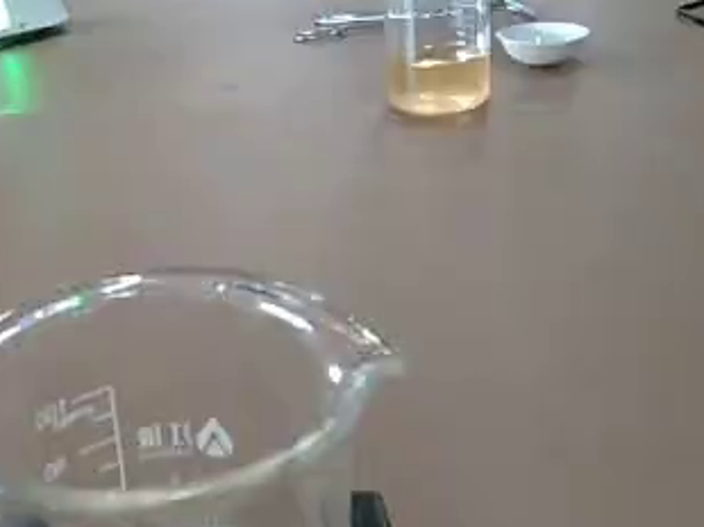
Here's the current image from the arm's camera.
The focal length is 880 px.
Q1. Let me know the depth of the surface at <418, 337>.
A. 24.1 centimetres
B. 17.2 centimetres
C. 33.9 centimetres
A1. C

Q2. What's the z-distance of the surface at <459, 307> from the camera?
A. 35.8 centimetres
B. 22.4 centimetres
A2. A

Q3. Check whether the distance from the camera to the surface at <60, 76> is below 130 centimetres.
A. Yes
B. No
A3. A

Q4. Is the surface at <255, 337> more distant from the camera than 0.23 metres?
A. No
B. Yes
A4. A

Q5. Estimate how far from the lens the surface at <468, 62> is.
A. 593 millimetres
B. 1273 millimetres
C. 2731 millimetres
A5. A

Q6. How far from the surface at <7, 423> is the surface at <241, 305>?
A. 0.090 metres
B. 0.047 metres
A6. B

